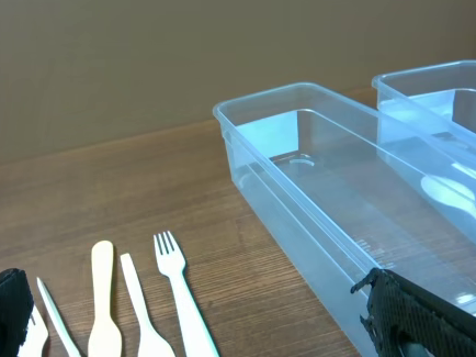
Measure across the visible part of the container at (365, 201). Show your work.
Real span ≈ 15.9 cm
Edges: (306, 279), (469, 158)
Span in pixels = √((469 - 306)² + (279 - 158)²) = 203 px
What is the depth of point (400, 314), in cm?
8.0
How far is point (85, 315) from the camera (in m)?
0.310
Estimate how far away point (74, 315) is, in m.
0.312
